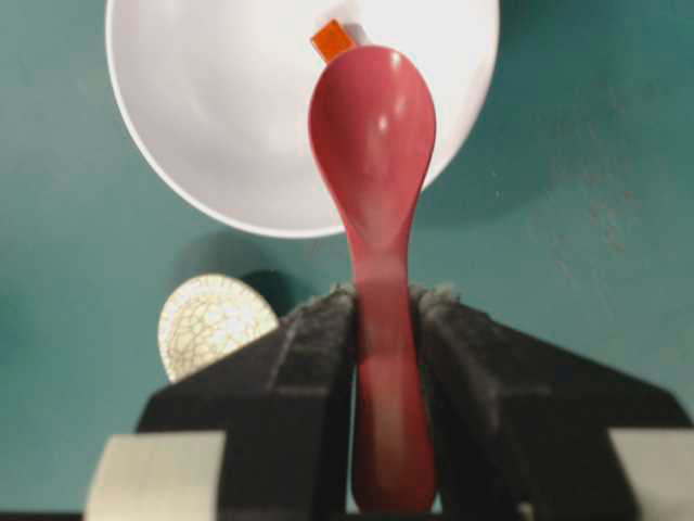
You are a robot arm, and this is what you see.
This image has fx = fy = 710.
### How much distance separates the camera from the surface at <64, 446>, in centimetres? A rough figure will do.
Around 39 centimetres.

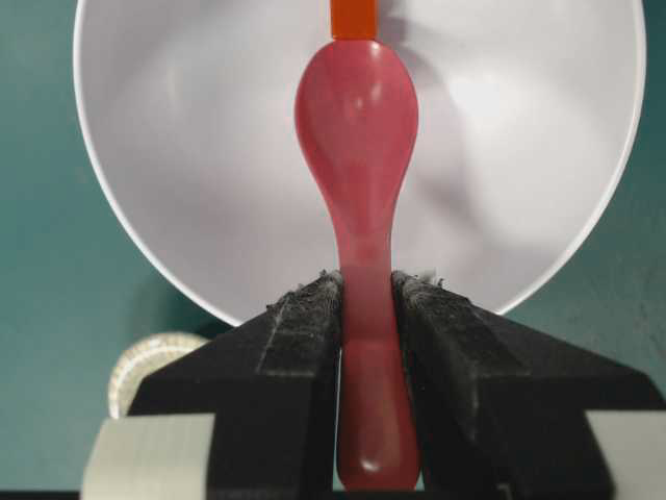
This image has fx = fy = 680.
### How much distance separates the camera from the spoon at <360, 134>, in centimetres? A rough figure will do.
Around 16 centimetres.

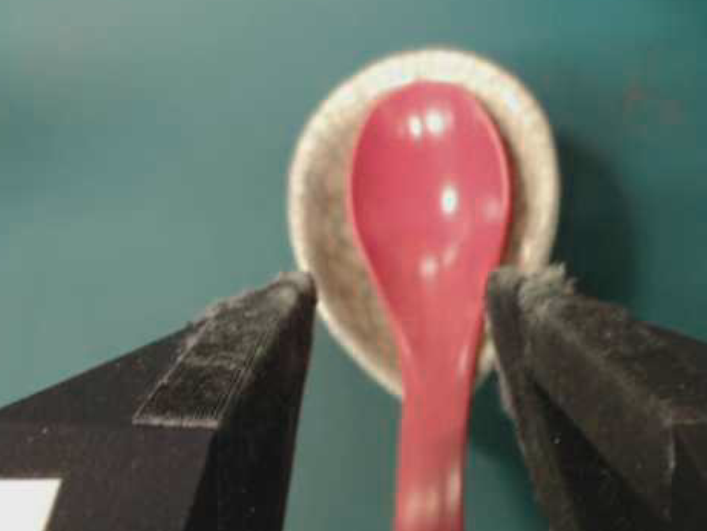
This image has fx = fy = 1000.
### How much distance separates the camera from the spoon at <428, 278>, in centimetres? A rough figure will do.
Around 23 centimetres.

